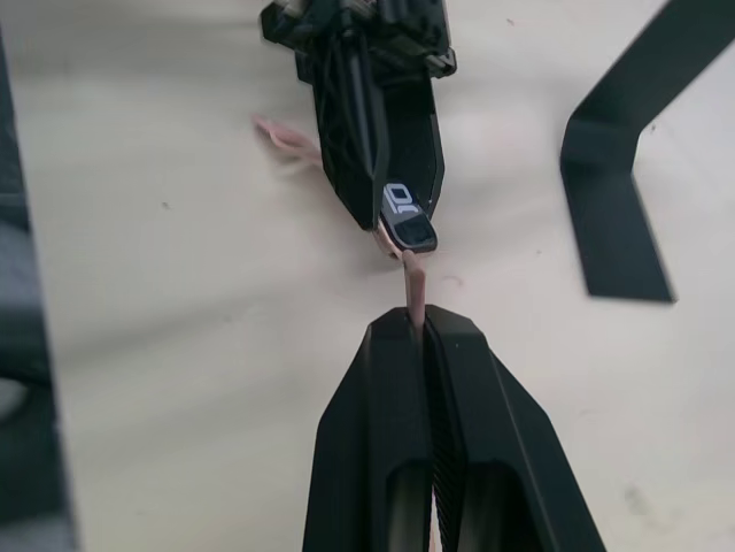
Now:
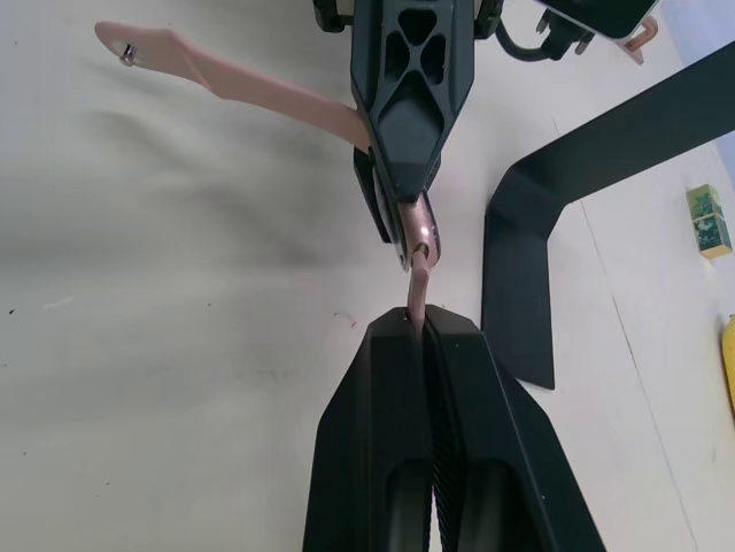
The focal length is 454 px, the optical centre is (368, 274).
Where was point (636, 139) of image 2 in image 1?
[682, 48]
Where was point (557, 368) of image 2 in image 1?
[677, 287]
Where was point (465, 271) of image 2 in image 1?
[553, 222]
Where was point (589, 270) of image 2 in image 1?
[692, 188]
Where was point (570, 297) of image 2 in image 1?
[674, 218]
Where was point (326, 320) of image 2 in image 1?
[437, 286]
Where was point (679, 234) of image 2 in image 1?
out of view
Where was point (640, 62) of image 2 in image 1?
out of view
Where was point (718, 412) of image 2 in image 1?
out of view
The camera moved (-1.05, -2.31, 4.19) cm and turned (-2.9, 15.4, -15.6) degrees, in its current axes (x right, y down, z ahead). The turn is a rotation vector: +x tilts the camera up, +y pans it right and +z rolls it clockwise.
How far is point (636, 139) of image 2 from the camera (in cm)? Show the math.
In image 1: (682, 48)
Lens distortion: small
With the camera's turn undone = (682, 48) rotated by (2.9, -15.4, 15.6) degrees = (575, 121)
Parallax in x = 575 - 636 = -61 px
Pixels from centre = 575 - 368 = 207 px
Depth = (focal length × move right - pixels from centre × move ahead) / parallax = (454 × (-1.05) - 207 × 4.19) / (-61) = (-476.7 - 867.33) / (-61) = -1344.03 / (-61) = 22.0 cm
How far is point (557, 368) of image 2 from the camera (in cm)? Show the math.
In image 1: (677, 287)
Lens distortion: small
With the camera's turn undone = (677, 287) rotated by (2.9, -15.4, 15.6) degrees = (514, 321)
Parallax in y = 321 - 368 = -47 px
Pixels from centre = 321 - 274 = 47 px
Depth = (focal length × move down - pixels from centre × move ahead) / parallax = (454 × (-2.31) - 47 × 4.19) / (-47) = (-1048.74 - 196.93) / (-47) = -1245.67 / (-47) = 26.5 cm
